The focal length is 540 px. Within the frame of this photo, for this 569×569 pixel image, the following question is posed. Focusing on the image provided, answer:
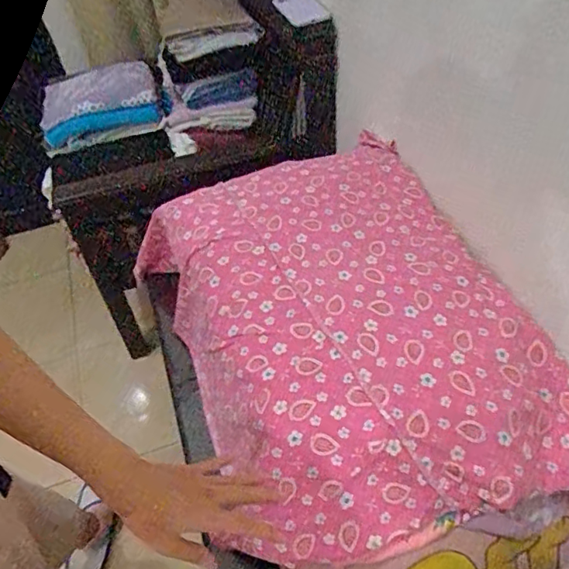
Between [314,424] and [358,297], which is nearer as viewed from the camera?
[314,424]

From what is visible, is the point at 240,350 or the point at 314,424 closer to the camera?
the point at 314,424

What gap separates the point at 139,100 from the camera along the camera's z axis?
1.51 meters

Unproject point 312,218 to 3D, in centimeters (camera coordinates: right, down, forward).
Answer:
(4.4, -10.5, 85.5)

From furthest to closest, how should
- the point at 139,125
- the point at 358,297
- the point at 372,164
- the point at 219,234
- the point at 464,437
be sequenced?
the point at 139,125
the point at 372,164
the point at 219,234
the point at 358,297
the point at 464,437

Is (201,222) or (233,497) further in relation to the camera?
(201,222)

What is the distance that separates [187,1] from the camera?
5.024ft

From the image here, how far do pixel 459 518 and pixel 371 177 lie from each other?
56.9 cm

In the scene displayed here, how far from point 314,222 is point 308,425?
0.33 m

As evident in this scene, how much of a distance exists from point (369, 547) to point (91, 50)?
5.288 feet

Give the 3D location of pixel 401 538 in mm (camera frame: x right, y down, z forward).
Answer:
(136, 296, 629)

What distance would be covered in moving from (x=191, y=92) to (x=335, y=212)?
85.6 cm

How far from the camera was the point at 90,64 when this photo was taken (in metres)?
1.68

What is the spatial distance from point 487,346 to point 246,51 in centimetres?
112.7

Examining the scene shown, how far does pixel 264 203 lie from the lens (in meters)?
0.91

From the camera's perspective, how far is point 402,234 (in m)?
0.83

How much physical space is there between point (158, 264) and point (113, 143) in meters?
0.53

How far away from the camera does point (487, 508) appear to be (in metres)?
0.63

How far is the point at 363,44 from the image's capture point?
108.7 centimetres

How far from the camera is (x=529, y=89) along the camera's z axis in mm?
633

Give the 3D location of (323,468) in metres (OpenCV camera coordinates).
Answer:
(0.046, 0.215, 0.630)

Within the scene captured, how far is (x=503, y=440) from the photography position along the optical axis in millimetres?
629

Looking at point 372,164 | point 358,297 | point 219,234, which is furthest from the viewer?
point 372,164
